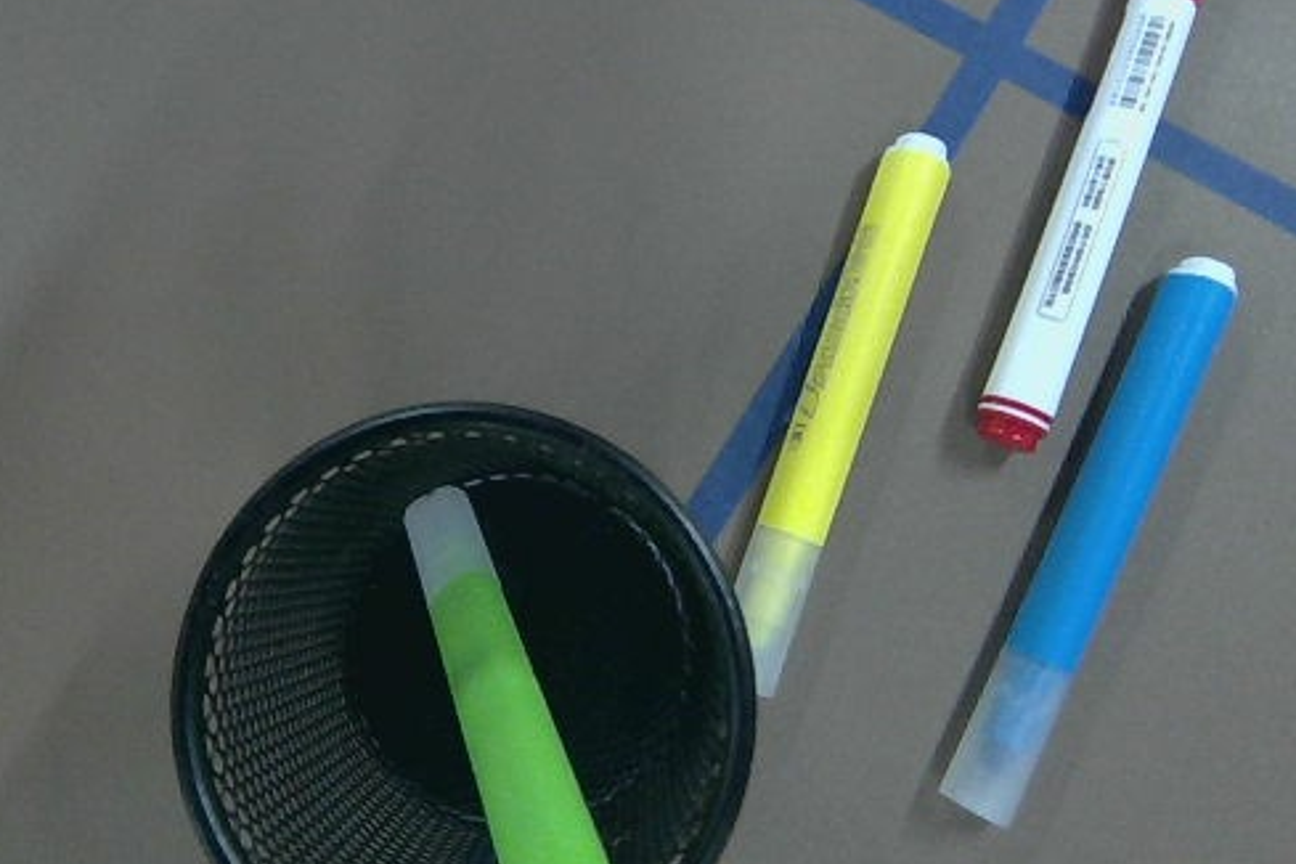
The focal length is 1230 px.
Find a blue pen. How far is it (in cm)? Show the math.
Position in the image: (1013, 722)
Endpoints: (972, 811), (1211, 262)
Size in pixels = √((1211 - 972)² + (811 - 262)²) = 599 px
Physical size ≈ 13.1 cm
Distance from the camera = focal length · physical size / size in pixels = 1230 · 13.1 / 599 = 26.9 cm
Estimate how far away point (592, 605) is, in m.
0.275
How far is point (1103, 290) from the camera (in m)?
0.285
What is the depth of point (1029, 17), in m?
0.298
